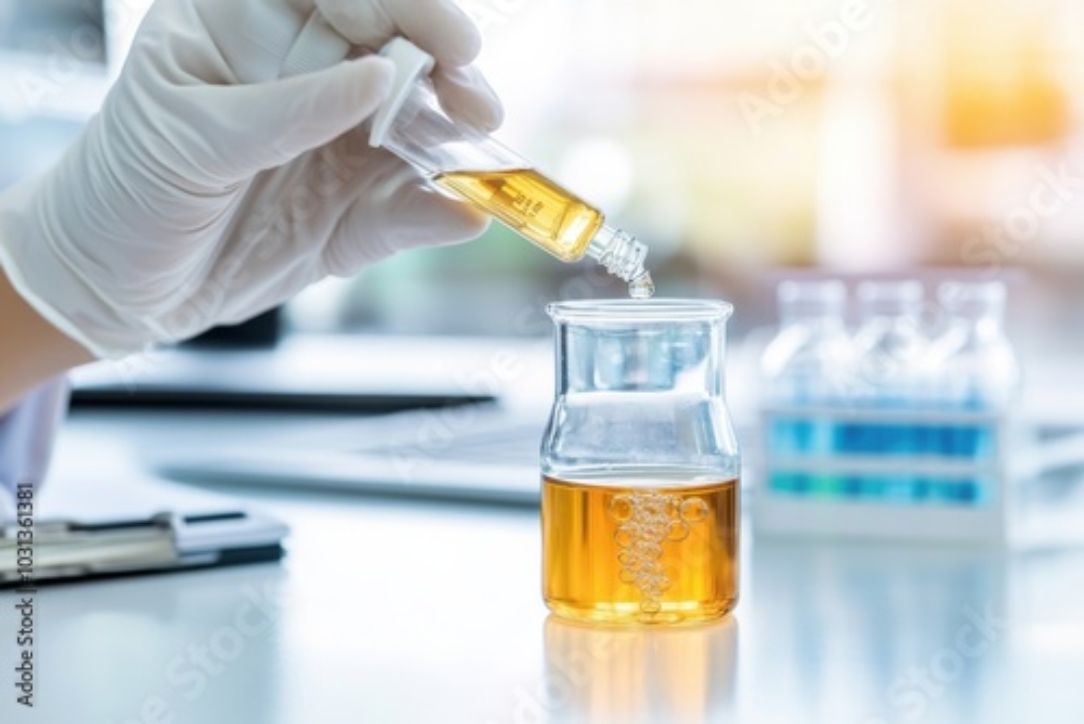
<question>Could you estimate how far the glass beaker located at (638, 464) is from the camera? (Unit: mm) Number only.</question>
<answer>725</answer>
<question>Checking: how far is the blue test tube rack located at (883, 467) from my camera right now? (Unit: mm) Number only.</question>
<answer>857</answer>
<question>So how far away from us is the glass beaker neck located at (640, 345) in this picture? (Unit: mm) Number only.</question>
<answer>734</answer>
